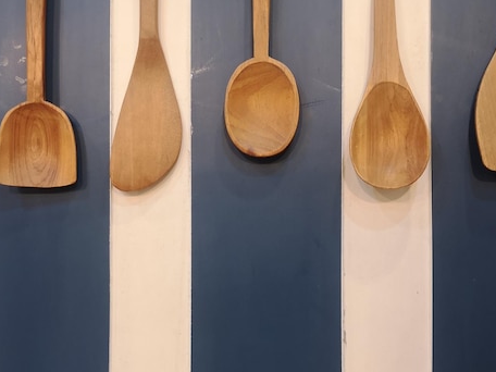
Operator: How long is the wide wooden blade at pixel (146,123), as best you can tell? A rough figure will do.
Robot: I'd say 13cm.
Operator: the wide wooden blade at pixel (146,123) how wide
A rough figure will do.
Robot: It measures about 5cm.
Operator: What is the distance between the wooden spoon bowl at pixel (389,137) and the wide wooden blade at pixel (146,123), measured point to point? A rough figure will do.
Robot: The distance is about 21cm.
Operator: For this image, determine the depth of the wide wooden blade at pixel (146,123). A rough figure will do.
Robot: Approximately 42cm.
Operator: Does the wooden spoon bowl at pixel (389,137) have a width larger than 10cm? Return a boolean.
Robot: false
